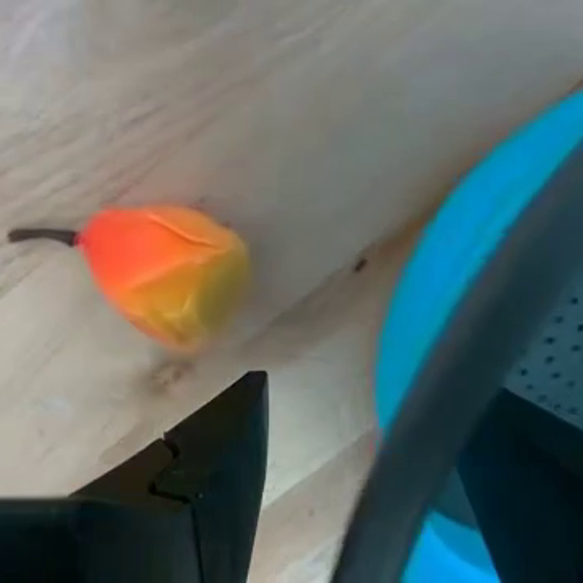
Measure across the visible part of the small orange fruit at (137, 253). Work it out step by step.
Real size ≈ 2.4 cm
Edge pixels: (104, 297), (175, 205)
Size in pixels = √((175 - 104)² + (297 - 205)²) = 116 px
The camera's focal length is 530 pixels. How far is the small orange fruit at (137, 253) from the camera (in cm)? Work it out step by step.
Distance from the camera = focal length · real size / size in pixels = 530 · 2.4 / 116 = 11.0 cm
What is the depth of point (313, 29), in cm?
11.4
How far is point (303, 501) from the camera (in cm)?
16.7
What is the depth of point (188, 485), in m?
0.06
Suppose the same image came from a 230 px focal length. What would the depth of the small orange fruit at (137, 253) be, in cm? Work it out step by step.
Distance from the camera = focal length · real size / size in pixels = 230 · 2.4 / 116 = 4.8 cm
